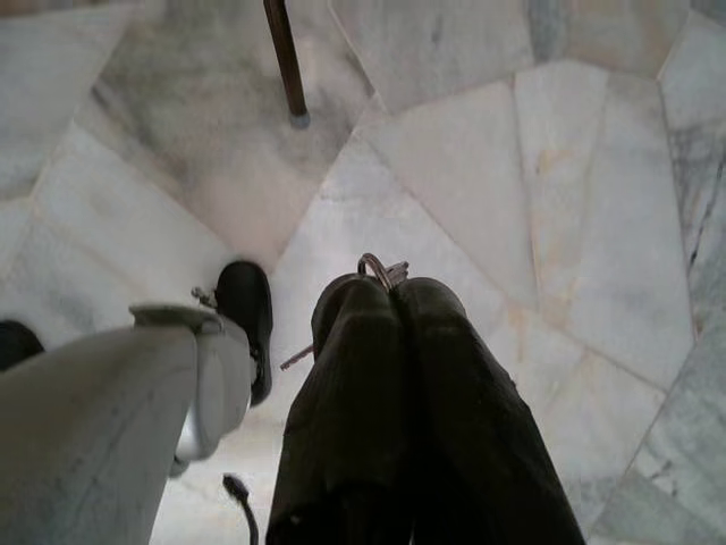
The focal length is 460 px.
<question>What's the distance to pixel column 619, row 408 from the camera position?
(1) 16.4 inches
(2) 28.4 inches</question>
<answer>(2) 28.4 inches</answer>
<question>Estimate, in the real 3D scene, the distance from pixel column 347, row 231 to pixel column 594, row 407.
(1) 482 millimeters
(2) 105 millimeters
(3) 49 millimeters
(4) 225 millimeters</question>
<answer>(1) 482 millimeters</answer>
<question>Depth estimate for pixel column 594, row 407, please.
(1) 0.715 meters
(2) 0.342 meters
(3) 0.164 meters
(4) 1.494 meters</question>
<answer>(1) 0.715 meters</answer>
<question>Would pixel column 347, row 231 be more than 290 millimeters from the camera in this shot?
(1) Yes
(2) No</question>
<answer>(1) Yes</answer>
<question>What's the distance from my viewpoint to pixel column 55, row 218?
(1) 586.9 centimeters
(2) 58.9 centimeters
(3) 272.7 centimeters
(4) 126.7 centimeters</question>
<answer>(2) 58.9 centimeters</answer>
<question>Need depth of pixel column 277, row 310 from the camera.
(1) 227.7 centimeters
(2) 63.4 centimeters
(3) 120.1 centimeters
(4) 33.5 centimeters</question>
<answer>(2) 63.4 centimeters</answer>
